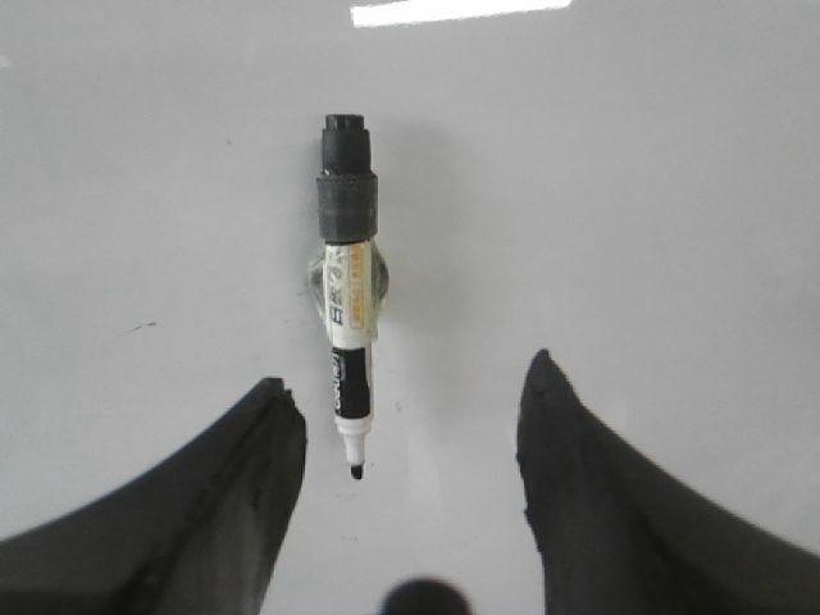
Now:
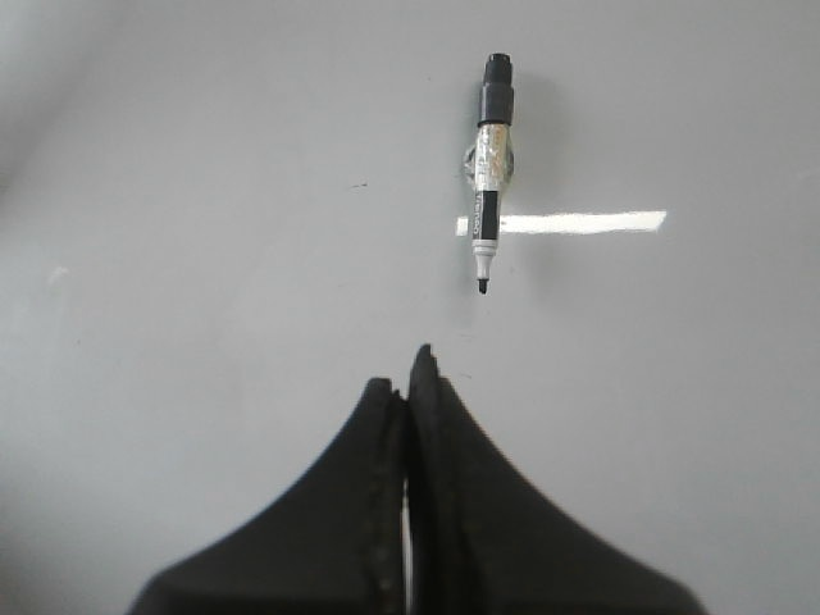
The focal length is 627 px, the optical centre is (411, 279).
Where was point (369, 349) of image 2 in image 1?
hidden
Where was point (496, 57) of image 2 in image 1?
[339, 121]
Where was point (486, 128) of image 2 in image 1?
[334, 252]
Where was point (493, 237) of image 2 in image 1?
[364, 413]
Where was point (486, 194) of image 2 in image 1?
[346, 354]
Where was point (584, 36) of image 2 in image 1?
[492, 46]
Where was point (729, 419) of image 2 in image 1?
hidden
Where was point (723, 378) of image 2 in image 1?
hidden
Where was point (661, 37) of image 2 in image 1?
[619, 39]
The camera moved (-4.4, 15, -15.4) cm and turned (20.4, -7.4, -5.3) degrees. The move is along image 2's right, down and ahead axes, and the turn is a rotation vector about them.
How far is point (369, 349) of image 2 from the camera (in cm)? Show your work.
Match in image 1: hidden, so can't triangulate
Depth ≈ 38.3 cm
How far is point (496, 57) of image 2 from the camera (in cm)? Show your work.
Match in image 1: (339, 121)
Lens distortion: small
Corrected for the turn = (339, 121) rotated by (-20.4, 7.4, 5.3) degrees = (426, 346)
Parallax in y = 346 − 57 = 289 px
Pixels from centre = 346 − 279 = 67 px
Depth = (focal length × move down − pixels from centre × move ahead) / parallax = (627 × 15 − 67 × (-15.4)) / 289 = (9405 − (-1031.8)) / 289 = 10436.8 / 289 = 36.1 cm
